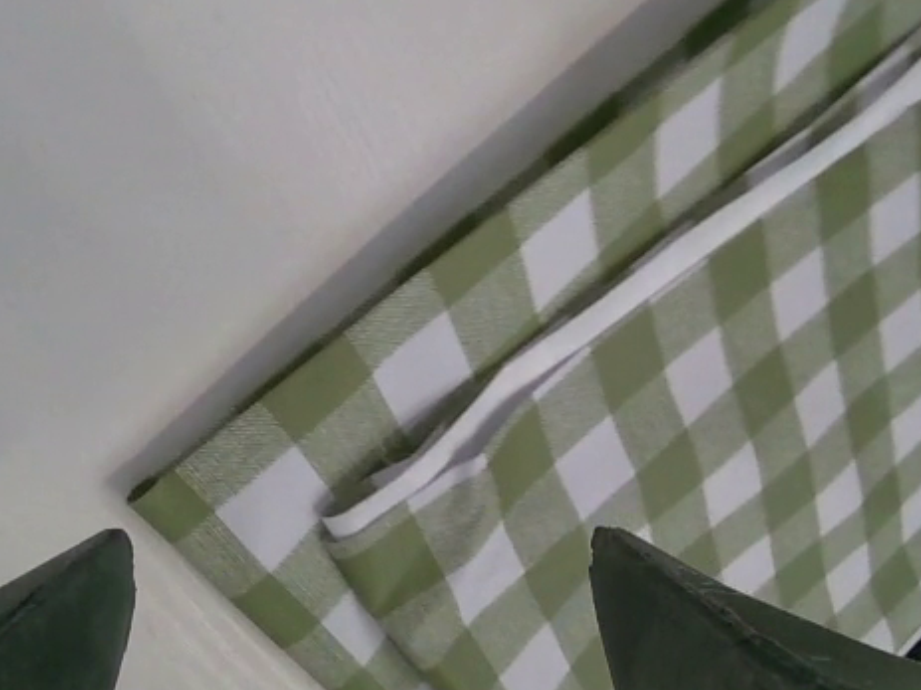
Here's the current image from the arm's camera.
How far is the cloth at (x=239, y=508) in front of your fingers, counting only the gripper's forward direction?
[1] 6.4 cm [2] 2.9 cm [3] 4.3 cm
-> [2]
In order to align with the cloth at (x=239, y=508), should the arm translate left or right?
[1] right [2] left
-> [2]
